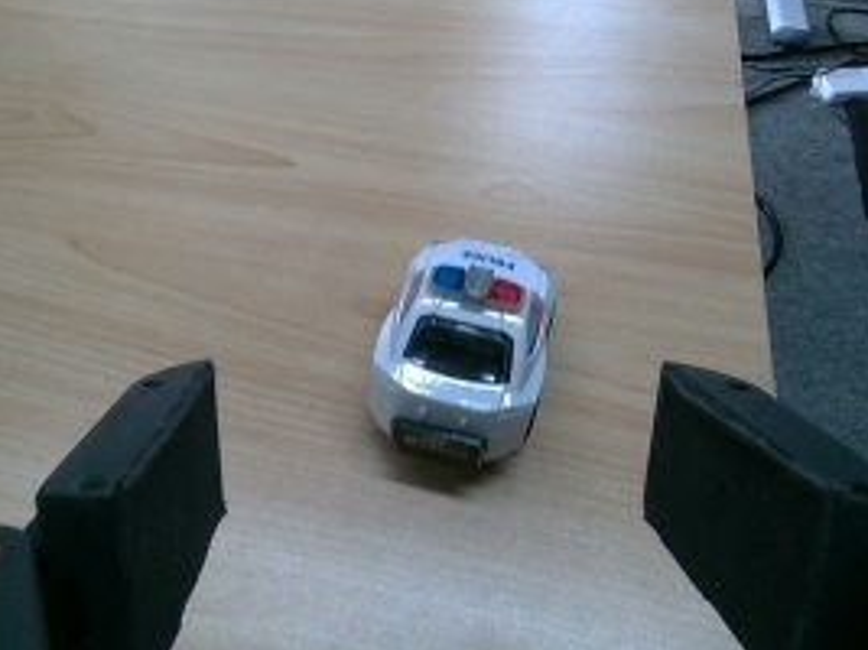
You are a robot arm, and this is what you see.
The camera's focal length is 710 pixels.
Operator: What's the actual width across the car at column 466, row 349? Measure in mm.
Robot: 41 millimeters.
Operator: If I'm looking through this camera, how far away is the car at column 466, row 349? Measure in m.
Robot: 0.161 meters.
